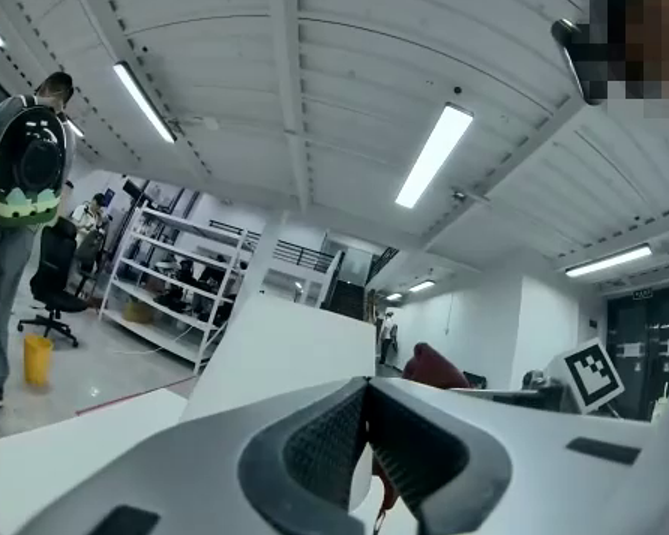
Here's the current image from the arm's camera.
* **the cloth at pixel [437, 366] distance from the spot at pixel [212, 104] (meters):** 3.20
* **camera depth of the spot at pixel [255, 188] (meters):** 3.80
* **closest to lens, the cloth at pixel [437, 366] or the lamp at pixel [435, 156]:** cloth
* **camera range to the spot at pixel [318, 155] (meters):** 2.58
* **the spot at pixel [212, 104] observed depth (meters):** 2.16
